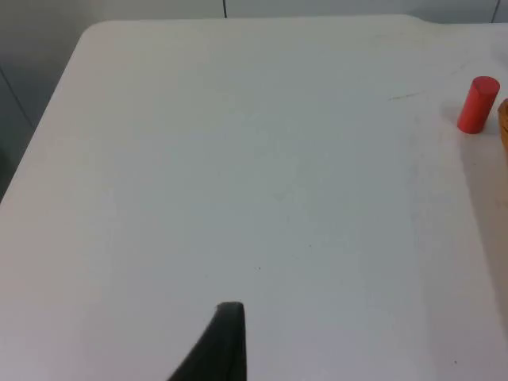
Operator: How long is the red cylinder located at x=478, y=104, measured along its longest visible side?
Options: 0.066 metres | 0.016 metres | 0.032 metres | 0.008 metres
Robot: 0.066 metres
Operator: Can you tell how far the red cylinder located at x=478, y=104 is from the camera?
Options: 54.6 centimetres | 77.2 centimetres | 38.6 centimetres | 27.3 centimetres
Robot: 54.6 centimetres
